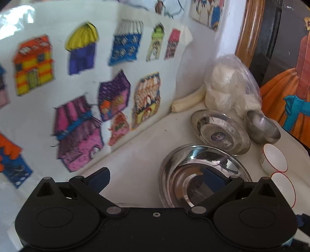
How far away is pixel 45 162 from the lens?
0.516 feet

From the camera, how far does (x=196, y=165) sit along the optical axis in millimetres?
225

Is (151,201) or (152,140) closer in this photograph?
(151,201)

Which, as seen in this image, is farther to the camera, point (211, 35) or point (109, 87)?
point (211, 35)

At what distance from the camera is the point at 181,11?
20.8cm

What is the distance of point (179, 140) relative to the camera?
0.298 meters

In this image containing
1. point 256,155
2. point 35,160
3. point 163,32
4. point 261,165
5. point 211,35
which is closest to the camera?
point 35,160

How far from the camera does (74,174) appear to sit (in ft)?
0.676

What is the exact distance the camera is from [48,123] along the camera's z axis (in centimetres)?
14.1

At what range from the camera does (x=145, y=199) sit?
19.6cm

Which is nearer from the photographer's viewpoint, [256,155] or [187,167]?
[187,167]

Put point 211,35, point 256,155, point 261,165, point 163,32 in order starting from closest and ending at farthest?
1. point 163,32
2. point 261,165
3. point 256,155
4. point 211,35

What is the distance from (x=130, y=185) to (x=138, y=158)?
0.052 meters

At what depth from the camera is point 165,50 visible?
245mm

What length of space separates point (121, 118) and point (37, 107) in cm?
14.8

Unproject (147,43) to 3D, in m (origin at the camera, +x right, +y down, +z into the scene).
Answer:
(-0.014, -0.146, 0.201)

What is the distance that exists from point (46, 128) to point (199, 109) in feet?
1.223

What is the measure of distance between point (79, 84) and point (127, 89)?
88 millimetres

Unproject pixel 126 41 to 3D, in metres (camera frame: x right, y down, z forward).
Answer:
(-0.042, -0.129, 0.169)

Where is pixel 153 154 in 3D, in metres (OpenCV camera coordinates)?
(-0.005, 0.038, 0.261)

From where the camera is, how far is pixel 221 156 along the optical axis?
222 mm

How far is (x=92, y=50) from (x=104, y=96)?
7.3 cm

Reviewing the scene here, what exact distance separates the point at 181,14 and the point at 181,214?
1.046ft
